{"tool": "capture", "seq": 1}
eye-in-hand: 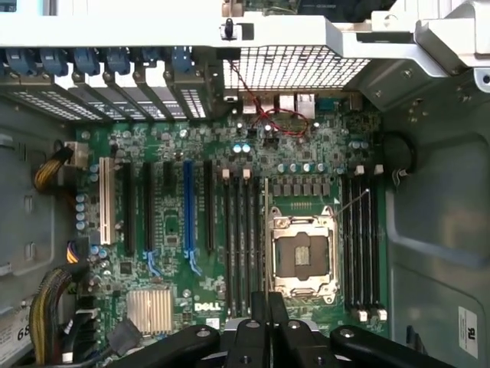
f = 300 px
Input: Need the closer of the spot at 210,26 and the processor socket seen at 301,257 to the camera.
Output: The spot at 210,26, it seems.
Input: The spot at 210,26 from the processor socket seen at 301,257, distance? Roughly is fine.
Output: Somewhere around 0.23 m.
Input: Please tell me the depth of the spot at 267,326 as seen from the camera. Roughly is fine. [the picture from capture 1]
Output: Estimated at 0.11 m.
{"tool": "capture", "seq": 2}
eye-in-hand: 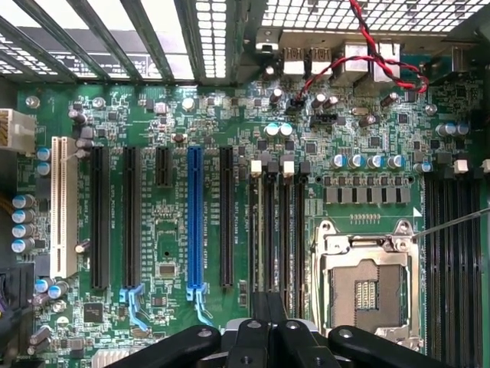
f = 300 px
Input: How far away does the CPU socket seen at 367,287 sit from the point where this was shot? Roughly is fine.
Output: About 0.21 m.
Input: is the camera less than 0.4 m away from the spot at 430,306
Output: yep
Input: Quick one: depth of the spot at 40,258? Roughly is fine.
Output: The spot at 40,258 sits about 0.19 m away.
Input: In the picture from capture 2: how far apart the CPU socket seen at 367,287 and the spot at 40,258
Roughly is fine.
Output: They're about 0.22 m apart.
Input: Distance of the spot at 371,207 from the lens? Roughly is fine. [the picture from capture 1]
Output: Looks like 0.32 m.
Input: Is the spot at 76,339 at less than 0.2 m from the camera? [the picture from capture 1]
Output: nope
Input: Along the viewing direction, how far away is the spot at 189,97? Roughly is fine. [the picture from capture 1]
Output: I'd estimate 0.24 m.
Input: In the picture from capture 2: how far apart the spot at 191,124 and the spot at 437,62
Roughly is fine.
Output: Best guess: 0.17 m.
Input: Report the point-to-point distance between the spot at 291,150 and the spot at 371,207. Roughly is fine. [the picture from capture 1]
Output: Just about 0.10 m.
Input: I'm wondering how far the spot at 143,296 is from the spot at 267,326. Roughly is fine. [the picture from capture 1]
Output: Roughly 0.23 m in a straight line.
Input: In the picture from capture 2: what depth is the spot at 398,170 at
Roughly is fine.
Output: I'd say 0.21 m.
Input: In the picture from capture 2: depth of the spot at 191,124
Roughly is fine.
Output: Maybe 0.20 m.
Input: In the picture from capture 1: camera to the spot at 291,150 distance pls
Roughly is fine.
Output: Approximately 0.32 m.
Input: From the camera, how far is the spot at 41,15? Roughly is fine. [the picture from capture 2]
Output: Around 0.13 m.
